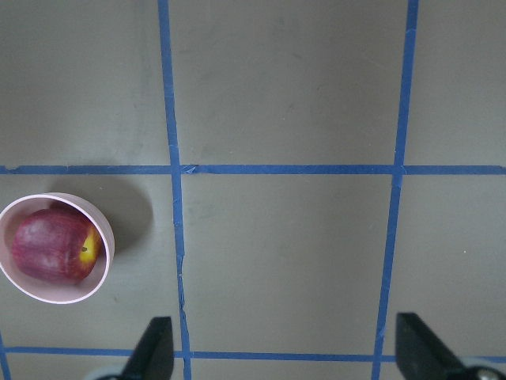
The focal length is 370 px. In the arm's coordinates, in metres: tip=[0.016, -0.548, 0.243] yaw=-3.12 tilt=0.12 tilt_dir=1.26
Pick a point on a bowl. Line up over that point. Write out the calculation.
Bowl: at (43, 290)
Going straight down, the gripper lands at: (275, 197)
Gap right in the image ~ -0.248 m
Gap up in the image ~ -0.088 m
Image right, in the arm's axes = (cos(yaw), sin(yaw)) = (cos(-3.12), sin(-3.12)) = (-1.000, -0.022)
Image up, in the arm's axes = (-sin(yaw), cos(yaw)) = (0.022, -1.000)
Move = gap right * image right + gap up * image up = -0.248 * (-1.000, -0.022) + (-0.088) * (0.022, -1.000) = (0.246, 0.093) m
Goal = tip + move = (0.016, -0.548) + (0.246, 0.093) = (0.262, -0.455) m
Distance to move = sqrt(0.246**2 + 0.093**2) = 0.263 m
Lined up already (within 0.02 m)? 0.263 >= 0.02, so no
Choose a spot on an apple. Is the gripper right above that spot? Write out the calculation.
Apple: at (57, 245)
Going straight down, the gripper lands at: (275, 197)
Gap right in the image ~ -0.214 m
Gap up in the image ~ -0.029 m
Image right, in the arm's axes = (cos(yaw), sin(yaw)) = (cos(-3.12), sin(-3.12)) = (-1.000, -0.022)
Image up, in the arm's axes = (-sin(yaw), cos(yaw)) = (0.022, -1.000)
Move = gap right * image right + gap up * image up = -0.214 * (-1.000, -0.022) + (-0.029) * (0.022, -1.000) = (0.213, 0.034) m
Goal = tip + move = (0.016, -0.548) + (0.213, 0.034) = (0.229, -0.514) m
Distance to move = sqrt(0.213**2 + 0.034**2) = 0.216 m
Lined up (within 0.02 m)? 0.216 >= 0.02, so no
